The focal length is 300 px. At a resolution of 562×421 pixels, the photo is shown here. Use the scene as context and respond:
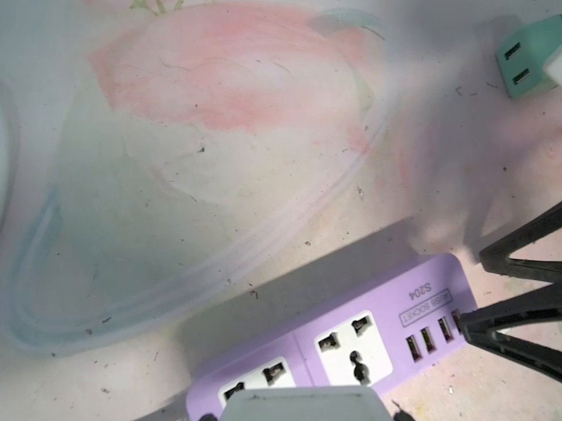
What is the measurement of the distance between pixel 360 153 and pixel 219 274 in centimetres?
11.3

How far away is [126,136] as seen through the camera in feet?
0.58

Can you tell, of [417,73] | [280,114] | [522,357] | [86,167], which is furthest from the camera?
[417,73]

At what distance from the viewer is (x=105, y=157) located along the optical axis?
17.2 centimetres

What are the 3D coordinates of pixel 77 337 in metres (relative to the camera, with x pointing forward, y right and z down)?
(0.153, -0.101, 0.060)

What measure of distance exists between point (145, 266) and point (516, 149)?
264mm

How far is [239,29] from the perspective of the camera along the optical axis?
0.20 m

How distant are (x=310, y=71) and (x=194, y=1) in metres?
0.08

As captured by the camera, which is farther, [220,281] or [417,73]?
[417,73]

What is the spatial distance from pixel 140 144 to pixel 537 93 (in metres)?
0.27

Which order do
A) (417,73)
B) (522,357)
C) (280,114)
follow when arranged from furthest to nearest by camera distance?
(417,73) > (280,114) > (522,357)

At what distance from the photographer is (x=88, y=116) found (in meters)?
0.17

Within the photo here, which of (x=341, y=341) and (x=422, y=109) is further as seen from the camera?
(x=422, y=109)

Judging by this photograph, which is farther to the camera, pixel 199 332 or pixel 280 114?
pixel 280 114

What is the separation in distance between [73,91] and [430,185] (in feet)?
0.71

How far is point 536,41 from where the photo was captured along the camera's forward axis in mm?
202

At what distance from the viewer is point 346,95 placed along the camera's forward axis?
20.1 cm

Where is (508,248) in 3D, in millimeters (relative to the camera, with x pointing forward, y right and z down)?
(168, 137, 22)

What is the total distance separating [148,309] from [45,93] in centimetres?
11.8

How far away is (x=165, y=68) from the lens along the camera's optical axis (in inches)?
7.33

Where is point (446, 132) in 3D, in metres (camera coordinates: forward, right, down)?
(0.208, 0.117, -0.050)

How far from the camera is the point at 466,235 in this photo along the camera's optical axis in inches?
7.71

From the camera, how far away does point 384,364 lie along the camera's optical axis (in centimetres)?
14.2
